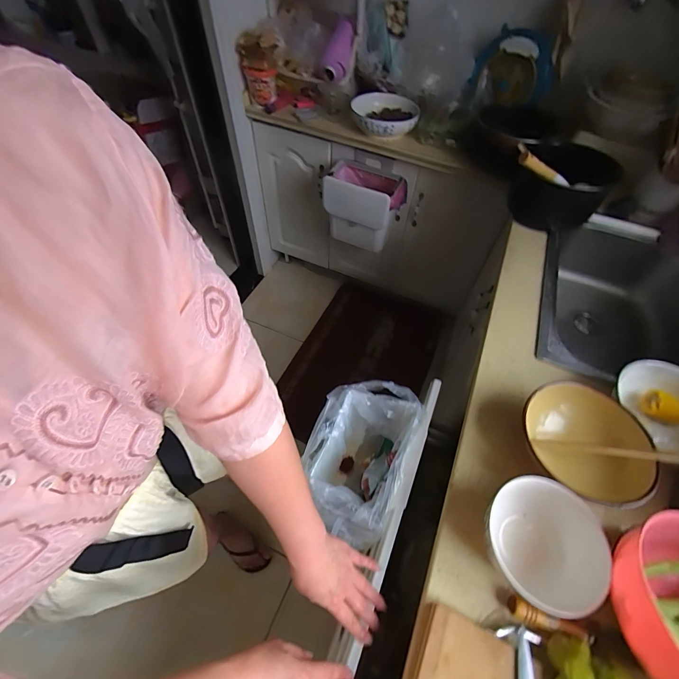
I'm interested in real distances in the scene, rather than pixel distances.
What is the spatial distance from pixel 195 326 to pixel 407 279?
131.8 centimetres

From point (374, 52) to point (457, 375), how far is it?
1.161 m

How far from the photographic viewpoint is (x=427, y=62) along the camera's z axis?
1.022m

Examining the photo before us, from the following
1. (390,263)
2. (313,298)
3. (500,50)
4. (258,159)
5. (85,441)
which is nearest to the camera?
(85,441)

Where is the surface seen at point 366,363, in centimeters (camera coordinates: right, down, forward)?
(13.0, 11.4, 158.8)

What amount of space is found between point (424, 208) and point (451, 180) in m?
0.142

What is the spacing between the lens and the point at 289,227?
1.516m

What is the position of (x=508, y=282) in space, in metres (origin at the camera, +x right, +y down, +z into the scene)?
(0.387, -0.130, 0.762)

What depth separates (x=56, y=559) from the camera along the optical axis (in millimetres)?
224

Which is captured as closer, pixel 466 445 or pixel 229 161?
pixel 466 445

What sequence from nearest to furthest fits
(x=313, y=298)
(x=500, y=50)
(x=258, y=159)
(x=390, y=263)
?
(x=500, y=50) < (x=258, y=159) < (x=390, y=263) < (x=313, y=298)

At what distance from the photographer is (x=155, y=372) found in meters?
0.246

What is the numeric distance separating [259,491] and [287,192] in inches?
50.31

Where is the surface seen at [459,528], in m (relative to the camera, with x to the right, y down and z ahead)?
(0.172, 0.272, 0.478)

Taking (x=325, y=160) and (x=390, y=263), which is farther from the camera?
(x=390, y=263)

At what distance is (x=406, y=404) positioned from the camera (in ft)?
2.095

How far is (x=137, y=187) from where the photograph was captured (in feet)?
0.567

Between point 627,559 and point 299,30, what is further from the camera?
point 299,30

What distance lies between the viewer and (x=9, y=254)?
0.504 feet

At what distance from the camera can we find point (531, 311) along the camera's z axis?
0.708m

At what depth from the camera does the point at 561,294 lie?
0.972 metres

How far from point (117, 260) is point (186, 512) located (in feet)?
1.616

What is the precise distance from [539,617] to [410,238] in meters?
1.151
